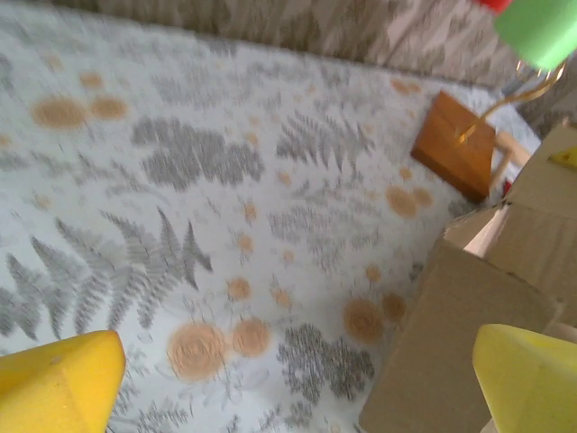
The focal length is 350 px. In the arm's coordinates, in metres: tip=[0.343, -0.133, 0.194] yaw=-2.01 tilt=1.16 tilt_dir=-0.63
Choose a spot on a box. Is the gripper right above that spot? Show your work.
Box: pixel (419, 388)
Spot straight below the gripper: (192, 430)
Error right in the image ≈ 0.097 m
Error up in the image ≈ 0.009 m
Image right, in the arm's axes = (cos(yaw), sin(yaw)) = (cos(-2.01), sin(-2.01)) = (-0.425, -0.905)
Image up, in the arm's axes = (-sin(yaw), cos(yaw)) = (0.905, -0.425)
Move = error right · image right + error up · image up = 0.097 · (-0.425, -0.905) + 0.009 · (0.905, -0.425) = (-0.033, -0.092) m
New position = tip + move = (0.343, -0.133) + (-0.033, -0.092) = (0.310, -0.225) m
Distance to move = √((-0.033)² + (-0.092)²) = 0.098 m
Lined up (within 0.02 m)? 0.098 ≥ 0.02, so no
